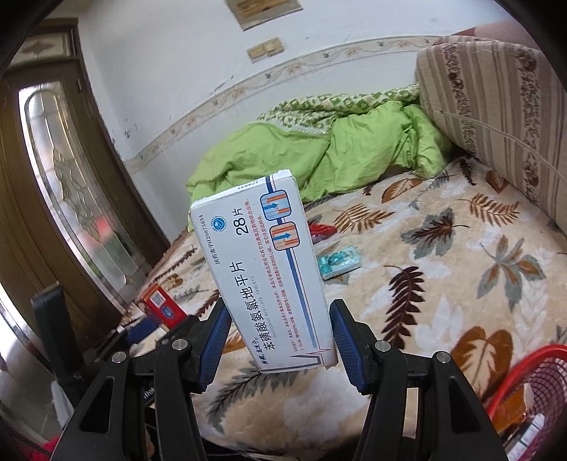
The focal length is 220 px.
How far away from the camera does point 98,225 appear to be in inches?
33.14

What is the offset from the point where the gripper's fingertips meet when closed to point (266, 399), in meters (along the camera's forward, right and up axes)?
(0.106, -0.018, -0.168)

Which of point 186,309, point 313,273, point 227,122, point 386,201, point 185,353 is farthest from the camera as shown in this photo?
point 227,122

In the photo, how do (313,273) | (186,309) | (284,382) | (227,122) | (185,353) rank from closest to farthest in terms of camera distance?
1. (185,353)
2. (313,273)
3. (284,382)
4. (186,309)
5. (227,122)

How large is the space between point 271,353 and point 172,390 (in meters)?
0.072

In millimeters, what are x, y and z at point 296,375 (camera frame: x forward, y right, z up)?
(250, 23, -172)

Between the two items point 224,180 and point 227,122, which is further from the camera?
point 227,122

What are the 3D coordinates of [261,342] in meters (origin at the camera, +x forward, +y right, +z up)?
(0.113, -0.010, -0.055)

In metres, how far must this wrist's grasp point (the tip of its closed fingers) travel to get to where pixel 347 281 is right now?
0.266

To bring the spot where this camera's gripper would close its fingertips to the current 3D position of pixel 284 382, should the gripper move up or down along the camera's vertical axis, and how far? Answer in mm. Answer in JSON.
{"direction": "down", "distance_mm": 146}

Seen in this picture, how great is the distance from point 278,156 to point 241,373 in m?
0.654

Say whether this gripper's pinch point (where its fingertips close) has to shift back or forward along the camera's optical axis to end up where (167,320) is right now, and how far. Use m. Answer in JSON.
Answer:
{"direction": "forward", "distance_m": 0.045}

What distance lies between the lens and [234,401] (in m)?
0.246

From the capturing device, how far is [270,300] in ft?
0.341

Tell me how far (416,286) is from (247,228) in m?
0.300

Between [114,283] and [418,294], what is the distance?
1214mm

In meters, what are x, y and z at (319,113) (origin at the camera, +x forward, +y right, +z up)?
(0.741, 0.159, 0.519)

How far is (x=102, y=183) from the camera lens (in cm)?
88.1

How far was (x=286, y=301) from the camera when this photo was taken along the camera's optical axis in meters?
0.104

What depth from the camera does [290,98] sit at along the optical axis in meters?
0.858

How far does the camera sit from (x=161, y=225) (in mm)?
1247

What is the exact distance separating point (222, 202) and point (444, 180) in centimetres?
65.9

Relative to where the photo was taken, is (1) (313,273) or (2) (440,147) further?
(2) (440,147)

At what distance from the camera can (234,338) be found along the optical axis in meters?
0.348

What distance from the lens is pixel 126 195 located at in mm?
1041

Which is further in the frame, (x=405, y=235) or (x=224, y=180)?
(x=224, y=180)

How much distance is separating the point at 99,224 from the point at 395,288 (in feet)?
4.134
